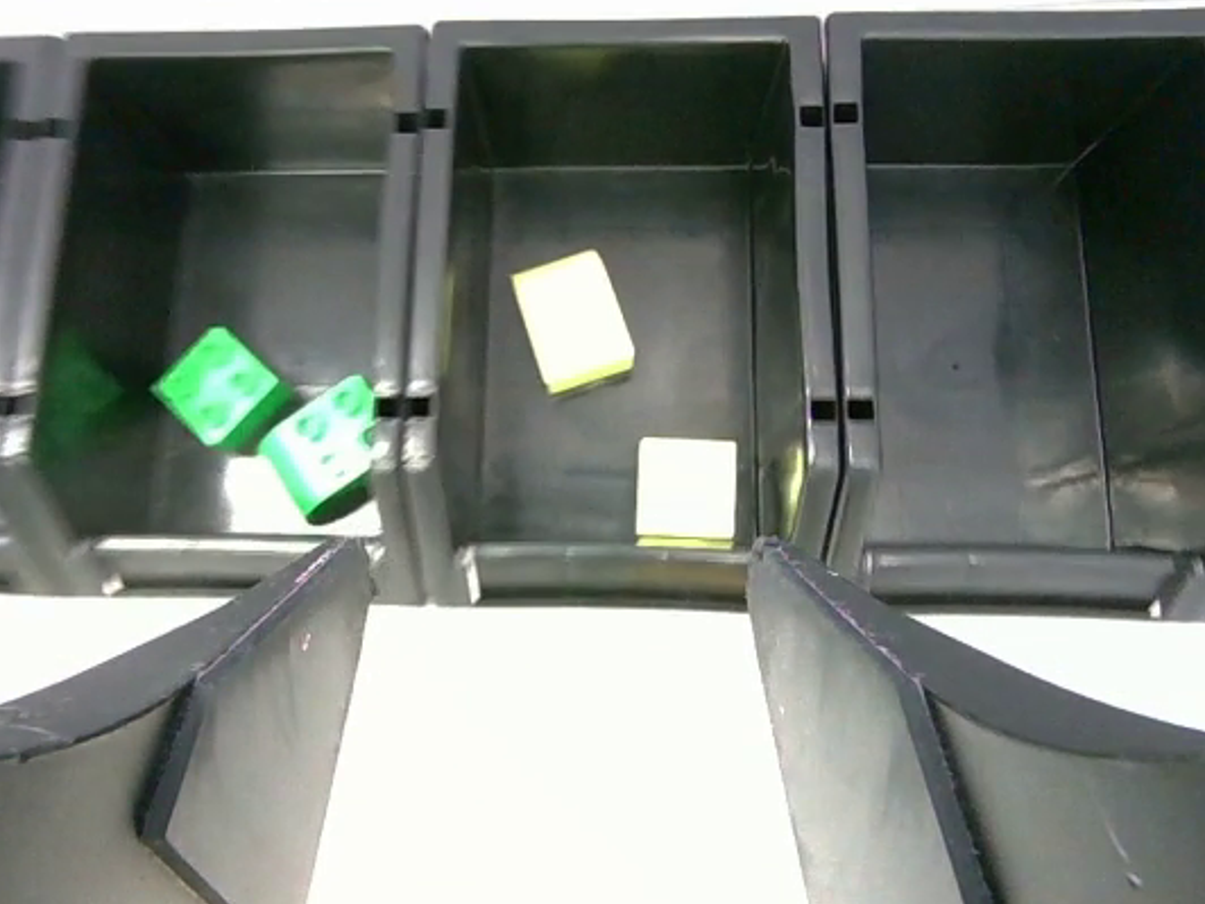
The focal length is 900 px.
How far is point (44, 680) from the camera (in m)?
0.321
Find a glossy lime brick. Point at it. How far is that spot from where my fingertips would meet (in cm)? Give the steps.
Where the fingertips would meet: at (554, 559), depth ≈ 14.9 cm
Glossy lime brick: at (216, 390), depth ≈ 31.3 cm
Ahead = object depth − fingertip depth = 31.3 − 14.9 = 16.4 cm
Right of the fingertips ≈ -11.9 cm
Down from the fingertips ≈ -3.6 cm
Total distance = √(ahead² + right² + down²) = √(16.4² + (-11.9)² + (-3.6)²) = 20.6 cm
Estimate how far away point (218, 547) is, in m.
0.281
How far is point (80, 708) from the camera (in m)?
0.078
